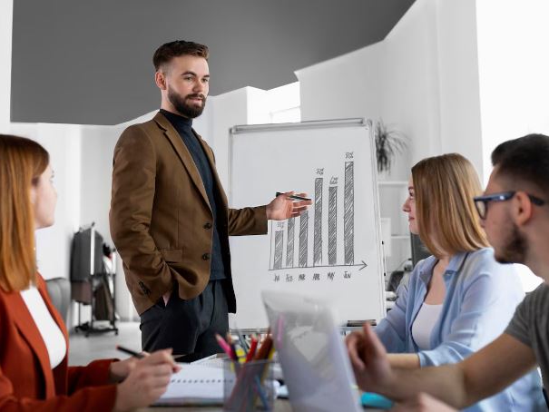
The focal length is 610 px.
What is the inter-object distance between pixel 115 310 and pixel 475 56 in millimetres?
6740

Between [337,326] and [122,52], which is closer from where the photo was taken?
[337,326]

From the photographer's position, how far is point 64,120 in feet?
26.4

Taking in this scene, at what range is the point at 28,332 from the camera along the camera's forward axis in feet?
3.63

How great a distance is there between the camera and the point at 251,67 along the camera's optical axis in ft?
23.9

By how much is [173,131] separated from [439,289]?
1177 mm

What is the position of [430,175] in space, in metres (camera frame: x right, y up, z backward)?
(0.46, 0.09, -1.80)

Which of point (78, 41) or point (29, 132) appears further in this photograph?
point (29, 132)

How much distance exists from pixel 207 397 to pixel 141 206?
1.10 metres

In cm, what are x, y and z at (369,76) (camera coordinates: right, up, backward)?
(109, 148, -700)

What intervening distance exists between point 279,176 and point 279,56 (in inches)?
169

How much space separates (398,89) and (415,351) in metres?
4.97

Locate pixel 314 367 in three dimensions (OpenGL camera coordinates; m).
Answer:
(0.05, -0.21, -0.81)

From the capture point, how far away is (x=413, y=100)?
6.13 meters

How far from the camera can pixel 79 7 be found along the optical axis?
16.8 ft

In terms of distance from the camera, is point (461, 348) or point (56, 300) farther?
point (56, 300)

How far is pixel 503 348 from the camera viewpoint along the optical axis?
1285 mm

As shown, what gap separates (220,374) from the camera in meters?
1.38

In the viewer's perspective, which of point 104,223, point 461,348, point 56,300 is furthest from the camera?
point 104,223

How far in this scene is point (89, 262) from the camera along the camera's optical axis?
27.6 feet

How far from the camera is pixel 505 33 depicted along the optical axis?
4.68m

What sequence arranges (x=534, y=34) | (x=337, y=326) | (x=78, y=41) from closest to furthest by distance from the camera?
1. (x=337, y=326)
2. (x=534, y=34)
3. (x=78, y=41)

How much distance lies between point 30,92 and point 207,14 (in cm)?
254
